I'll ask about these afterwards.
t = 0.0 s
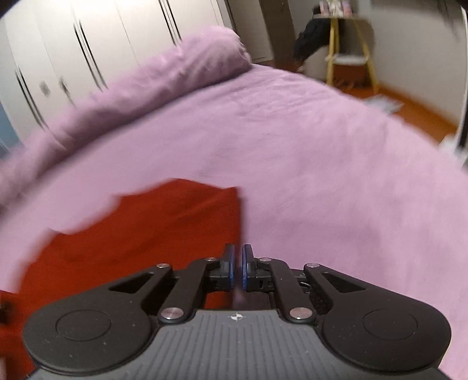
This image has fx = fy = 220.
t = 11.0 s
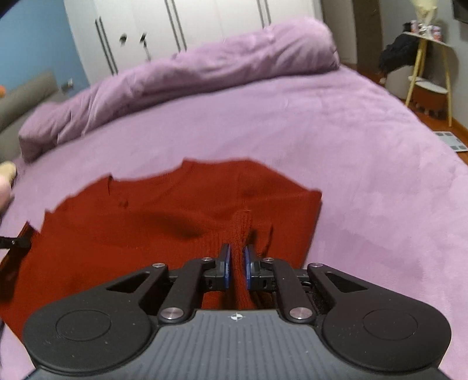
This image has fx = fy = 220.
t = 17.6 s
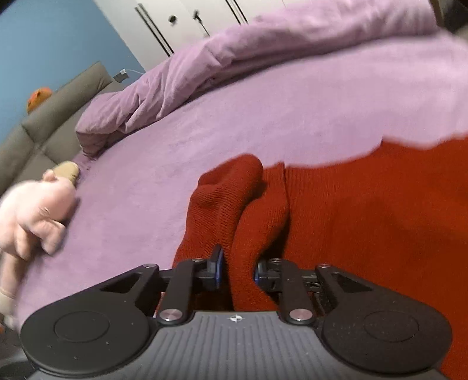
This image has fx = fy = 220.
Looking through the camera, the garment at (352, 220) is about 14.2 cm away.
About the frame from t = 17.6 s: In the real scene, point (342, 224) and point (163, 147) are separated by 47.0 cm, point to point.
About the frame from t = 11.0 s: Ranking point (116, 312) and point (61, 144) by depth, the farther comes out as point (61, 144).
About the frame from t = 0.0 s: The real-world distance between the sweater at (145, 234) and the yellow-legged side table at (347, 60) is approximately 193.8 cm.
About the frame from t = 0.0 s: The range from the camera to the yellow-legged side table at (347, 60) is 137.1 cm.
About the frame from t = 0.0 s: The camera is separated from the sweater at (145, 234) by 22.1 cm.
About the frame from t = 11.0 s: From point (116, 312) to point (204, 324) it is 2.7 cm.
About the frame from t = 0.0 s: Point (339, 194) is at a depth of 20.1 cm.
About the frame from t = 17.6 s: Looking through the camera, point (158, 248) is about 27.4 cm away.
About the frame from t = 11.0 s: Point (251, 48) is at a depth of 62.4 cm.
